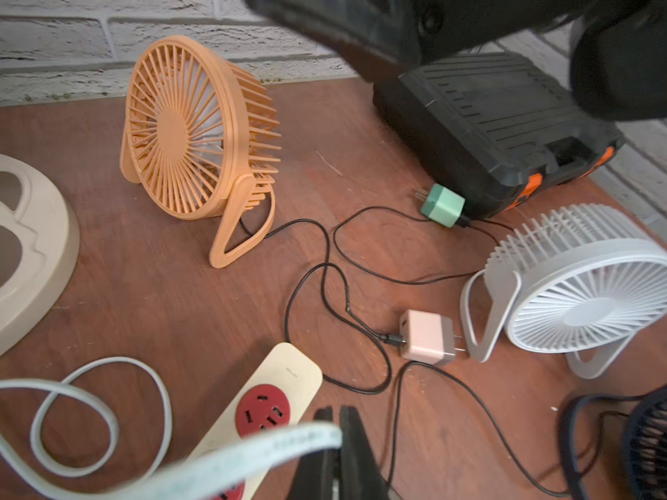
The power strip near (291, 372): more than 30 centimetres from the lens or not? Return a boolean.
False
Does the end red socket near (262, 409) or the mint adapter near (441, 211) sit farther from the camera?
The mint adapter
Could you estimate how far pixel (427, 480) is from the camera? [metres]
0.213 metres
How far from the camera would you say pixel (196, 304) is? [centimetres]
24.6 centimetres
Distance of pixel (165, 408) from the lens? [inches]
7.9 inches
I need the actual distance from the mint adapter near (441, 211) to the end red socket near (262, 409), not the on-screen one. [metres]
0.282 metres
